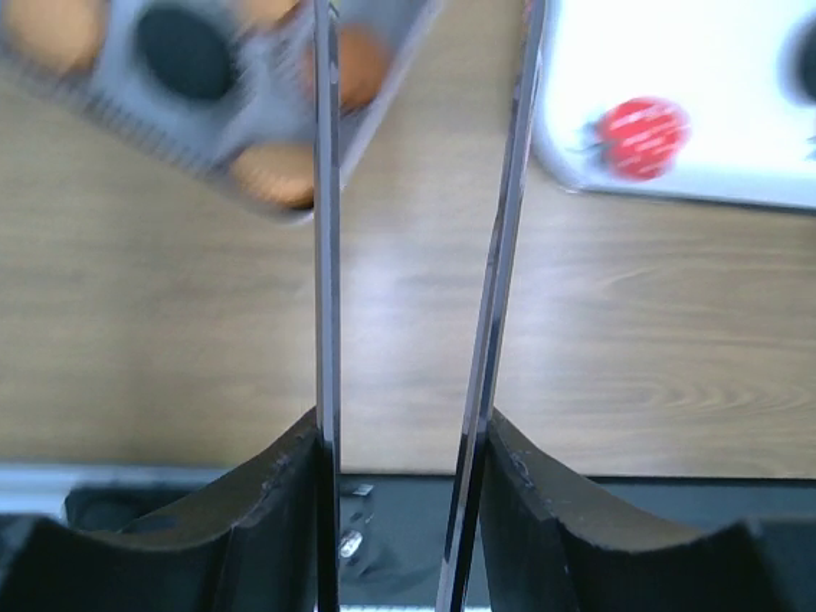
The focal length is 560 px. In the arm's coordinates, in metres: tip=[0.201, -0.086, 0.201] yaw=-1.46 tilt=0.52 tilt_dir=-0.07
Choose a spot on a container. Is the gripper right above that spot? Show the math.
Container: at (104, 121)
Where the gripper would land: (371, 260)
Gap right in the image ≈ -0.136 m
Gap up in the image ≈ 0.078 m
Image right, in the arm's axes = (cos(yaw), sin(yaw)) = (cos(-1.46), sin(-1.46)) = (0.111, -0.994)
Image up, in the arm's axes = (-sin(yaw), cos(yaw)) = (0.994, 0.111)
Move = gap right × image right + gap up × image up = -0.136 × (0.111, -0.994) + 0.078 × (0.994, 0.111) = (0.062, 0.144) m
New position = tip + move = (0.201, -0.086) + (0.062, 0.144) = (0.263, 0.058) m
Distance to move = √(0.062² + 0.144²) = 0.157 m
Lined up (within 0.02 m)? 0.157 ≥ 0.02, so no
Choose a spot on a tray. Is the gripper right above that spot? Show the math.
Tray: at (721, 173)
Where the gripper would land: (371, 260)
Gap right in the image ≈ 0.207 m
Gap up in the image ≈ 0.047 m
Image right, in the arm's axes = (cos(yaw), sin(yaw)) = (cos(-1.46), sin(-1.46)) = (0.111, -0.994)
Image up, in the arm's axes = (-sin(yaw), cos(yaw)) = (0.994, 0.111)
Move = gap right × image right + gap up × image up = 0.207 × (0.111, -0.994) + 0.047 × (0.994, 0.111) = (0.070, -0.201) m
New position = tip + move = (0.201, -0.086) + (0.070, -0.201) = (0.271, -0.287) m
Distance to move = √(0.070² + (-0.201)²) = 0.213 m
Lined up (within 0.02 m)? 0.213 ≥ 0.02, so no
